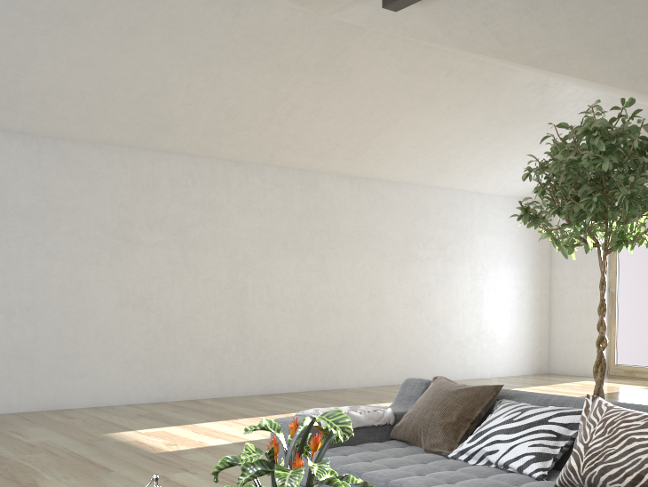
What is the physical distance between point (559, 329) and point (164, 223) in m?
6.69

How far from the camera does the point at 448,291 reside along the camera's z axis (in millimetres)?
11320

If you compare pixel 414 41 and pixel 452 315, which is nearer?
pixel 414 41

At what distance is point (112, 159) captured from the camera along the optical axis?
8.69 metres

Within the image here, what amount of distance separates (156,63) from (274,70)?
1144mm

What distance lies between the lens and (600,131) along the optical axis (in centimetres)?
338

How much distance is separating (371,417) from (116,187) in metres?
5.67

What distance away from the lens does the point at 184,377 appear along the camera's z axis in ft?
29.3

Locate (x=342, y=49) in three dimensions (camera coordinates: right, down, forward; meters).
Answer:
(0.19, -1.86, 7.96)

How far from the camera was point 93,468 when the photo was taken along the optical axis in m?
5.13

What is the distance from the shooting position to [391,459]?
3.29 meters

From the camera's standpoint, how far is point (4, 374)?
790cm

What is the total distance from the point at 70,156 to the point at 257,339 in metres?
2.90

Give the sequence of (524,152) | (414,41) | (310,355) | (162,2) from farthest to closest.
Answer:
(524,152)
(310,355)
(414,41)
(162,2)

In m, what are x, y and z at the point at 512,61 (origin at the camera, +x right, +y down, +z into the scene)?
(1.66, -1.58, 7.11)

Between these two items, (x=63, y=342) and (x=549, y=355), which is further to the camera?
(x=549, y=355)

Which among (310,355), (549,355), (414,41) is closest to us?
(414,41)

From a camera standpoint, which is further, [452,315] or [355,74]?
[452,315]

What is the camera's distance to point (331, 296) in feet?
33.3

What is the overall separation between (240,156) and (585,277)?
5.85 meters

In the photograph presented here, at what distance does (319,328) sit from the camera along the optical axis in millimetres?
10020

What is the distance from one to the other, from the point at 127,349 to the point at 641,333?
24.2ft

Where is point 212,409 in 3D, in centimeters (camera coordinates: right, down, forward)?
(-116, 172, 813)
